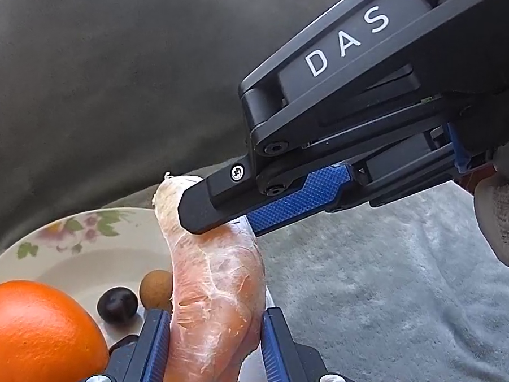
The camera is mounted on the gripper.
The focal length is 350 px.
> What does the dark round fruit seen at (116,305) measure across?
roughly 2.2 cm
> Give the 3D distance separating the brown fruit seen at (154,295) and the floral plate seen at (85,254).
roughly 6.1 cm
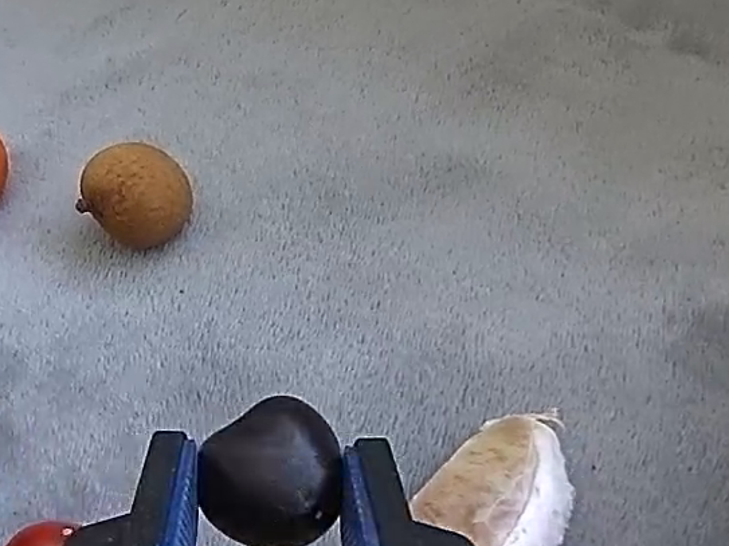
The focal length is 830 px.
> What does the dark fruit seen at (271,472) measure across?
roughly 2.3 cm
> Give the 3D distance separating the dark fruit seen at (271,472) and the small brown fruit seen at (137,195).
roughly 11.0 cm
